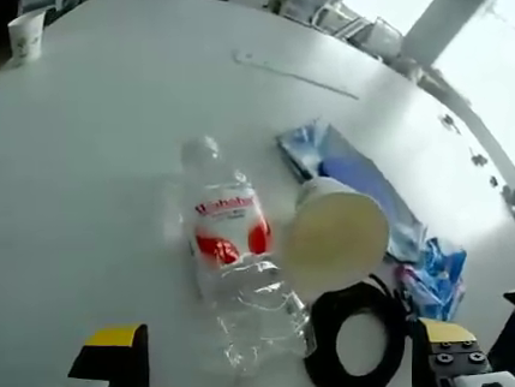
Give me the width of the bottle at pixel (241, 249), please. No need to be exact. I'd estimate 5 centimeters.
